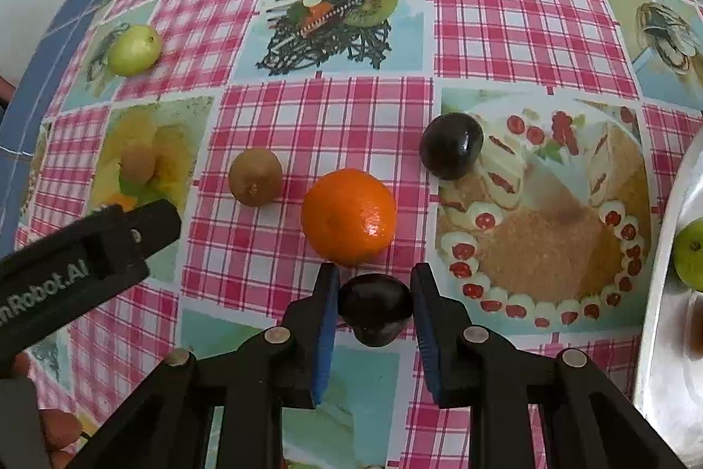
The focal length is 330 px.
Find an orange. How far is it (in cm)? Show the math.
Position in the image: (347, 210)
Opposite edges: (306, 237), (391, 195)
Apparent span = √((391 − 306)² + (237 − 195)²) = 95 px
True span ≈ 3.5 cm
Depth = focal length × true span ÷ apparent span = 330 × 3.5 ÷ 95 = 12.2 cm
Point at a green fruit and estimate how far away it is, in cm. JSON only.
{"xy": [137, 47], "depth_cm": 17.8}
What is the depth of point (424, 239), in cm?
13.8
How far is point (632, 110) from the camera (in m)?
0.136
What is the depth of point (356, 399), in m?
0.121
